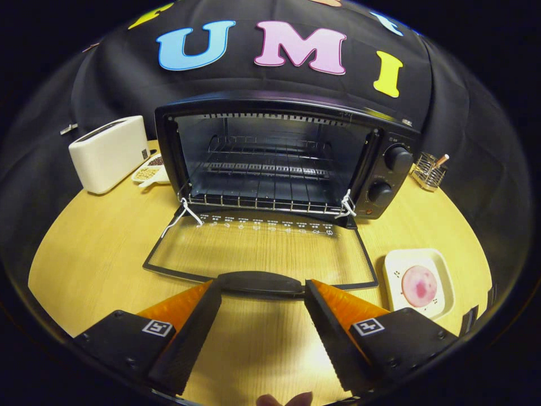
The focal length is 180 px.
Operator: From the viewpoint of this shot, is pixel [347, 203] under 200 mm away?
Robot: no
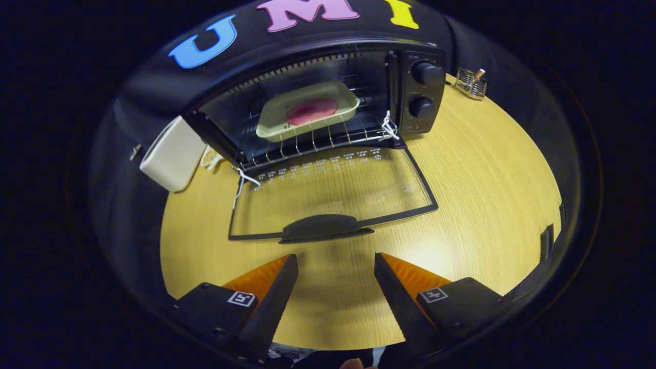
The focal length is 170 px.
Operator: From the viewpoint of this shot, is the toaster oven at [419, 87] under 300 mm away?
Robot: yes
